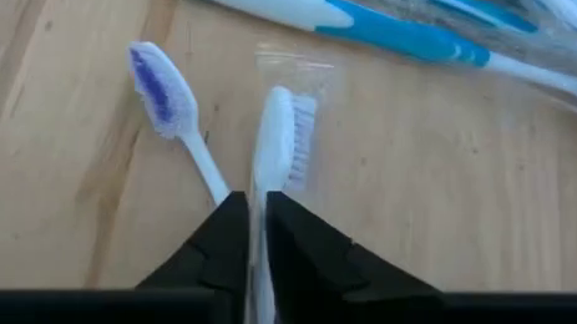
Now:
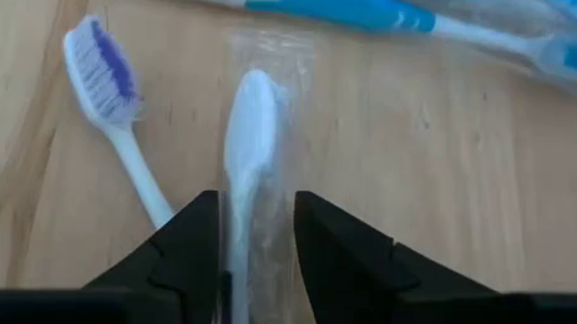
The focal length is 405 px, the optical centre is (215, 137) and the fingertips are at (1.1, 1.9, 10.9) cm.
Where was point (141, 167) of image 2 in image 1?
[213, 167]
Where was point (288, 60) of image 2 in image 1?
[347, 83]
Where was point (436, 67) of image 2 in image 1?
[489, 100]
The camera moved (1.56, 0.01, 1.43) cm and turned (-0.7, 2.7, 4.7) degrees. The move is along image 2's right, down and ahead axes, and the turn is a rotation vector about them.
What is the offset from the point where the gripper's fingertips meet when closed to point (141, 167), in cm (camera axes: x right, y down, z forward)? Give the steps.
Match in image 1: (213, 167)
Lens distortion: small
With the camera's turn undone = (213, 167) rotated by (0.7, -2.7, -4.7) degrees = (196, 163)
Disparity in x = 196 - 141 = 55 px
Pixels from centre = 196 - 215 = -19 px
Depth = (focal length × move right - pixels from centre × move ahead) / disparity = (405 × 1.56 - (-19) × 1.43) / 55 = (631.8 - (-27.17)) / 55 = 658.97 / 55 = 12.0 cm
Right of the camera = (x - centre x) × depth / focal length = (141 - 215) × 12.0 / 405 = -2.2 cm
Down from the camera = (y - centre y) × depth / focal length = (167 - 137) × 12.0 / 405 = 0.9 cm
Offset = (right, down, depth) - fingertips = (-2.2, 0.9, 12.0) - (1.1, 1.9, 10.9) = (-3.3, -1.0, 1.1) cm
If I closed now, would that point be between the fingertips? maybe
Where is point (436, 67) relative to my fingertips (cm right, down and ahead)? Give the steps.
Match in image 1: (489, 100)
Lens distortion: small
With the camera's turn undone = (489, 100) rotated by (0.7, -2.7, -4.7) degrees = (458, 75)
Disparity in x = 458 - 436 = 22 px
Pixels from centre = 458 - 215 = 243 px
Depth = (focal length × move right - pixels from centre × move ahead) / disparity = (405 × 1.56 - 243 × 1.43) / 22 = (631.8 - 347.49) / 22 = 284.31 / 22 = 12.9 cm
Right of the camera = (x - centre x) × depth / focal length = (436 - 215) × 12.9 / 405 = 7.0 cm
Down from the camera = (y - centre y) × depth / focal length = (67 - 137) × 12.9 / 405 = -2.2 cm
Offset = (right, down, depth) - fingertips = (7.0, -2.2, 12.9) - (1.1, 1.9, 10.9) = (5.9, -4.1, 2.0) cm
If I closed now, would that point be between the fingertips? no
